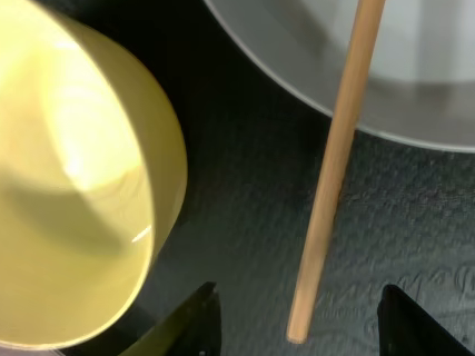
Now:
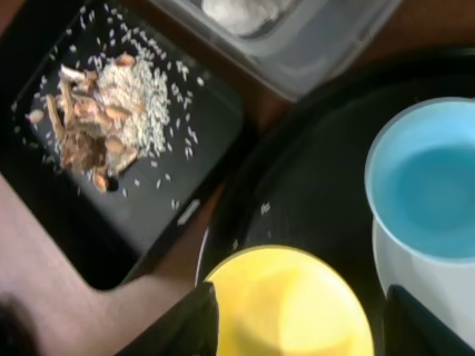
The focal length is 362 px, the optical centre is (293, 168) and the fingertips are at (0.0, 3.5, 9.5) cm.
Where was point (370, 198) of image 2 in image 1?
out of view
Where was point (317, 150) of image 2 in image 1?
out of view
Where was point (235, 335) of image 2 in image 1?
[3, 188]
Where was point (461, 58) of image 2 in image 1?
out of view
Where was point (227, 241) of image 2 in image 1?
out of view
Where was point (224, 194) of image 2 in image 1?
out of view
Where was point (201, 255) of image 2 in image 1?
out of view
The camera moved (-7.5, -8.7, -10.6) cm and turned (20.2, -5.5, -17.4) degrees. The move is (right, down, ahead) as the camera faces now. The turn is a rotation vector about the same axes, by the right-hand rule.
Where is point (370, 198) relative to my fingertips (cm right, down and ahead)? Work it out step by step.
In image 1: out of view, so can't triangulate
Depth by eye ≈ 19.2 cm
Right of the camera = (x - centre x) × depth / focal length = (370 - 293) × 19.2 / 362 = 4.1 cm
Down from the camera = (y - centre y) × depth / focal length = (198 - 168) × 19.2 / 362 = 1.6 cm
Offset = (right, down, depth) - fingertips = (4.1, 1.6, 19.2) - (0.0, 3.5, 9.5) = (4.1, -1.9, 9.7) cm
Between the fingers? no
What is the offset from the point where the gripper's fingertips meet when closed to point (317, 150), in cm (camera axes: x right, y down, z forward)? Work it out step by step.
In image 1: out of view, so can't triangulate
Depth by eye ≈ 28.1 cm
Right of the camera = (x - centre x) × depth / focal length = (317 - 293) × 28.1 / 362 = 1.9 cm
Down from the camera = (y - centre y) × depth / focal length = (150 - 168) × 28.1 / 362 = -1.4 cm
Offset = (right, down, depth) - fingertips = (1.9, -1.4, 28.1) - (0.0, 3.5, 9.5) = (1.9, -4.9, 18.6) cm
Between the fingers? no
